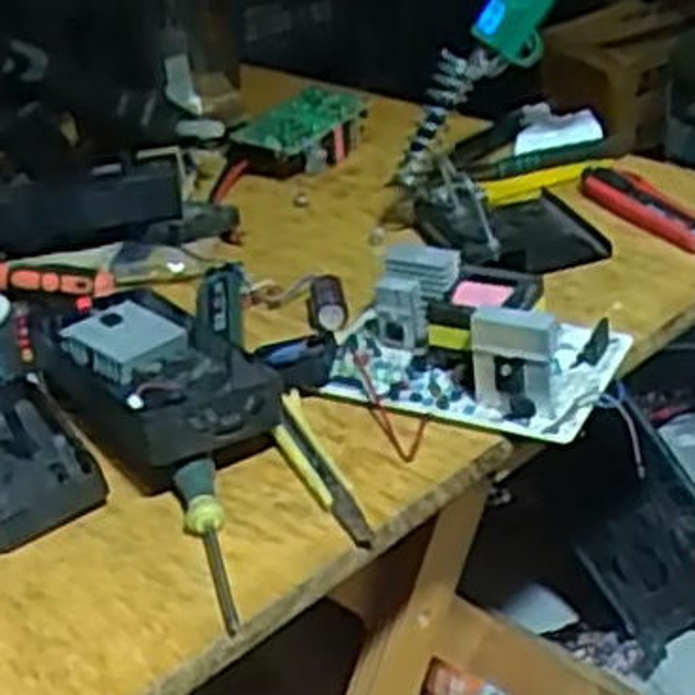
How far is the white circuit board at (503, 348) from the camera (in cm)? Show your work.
Opposite edges: (334, 335), (604, 393)
True size ≈ 15.8 cm
Apparent size = sqrt((604 - 334)^2 + (393 - 335)^2) = 276 px
Focal length ≈ 1210 px
Distance = focal length * true size / apparent size = 1210 * 15.8 / 276 = 69.3 cm
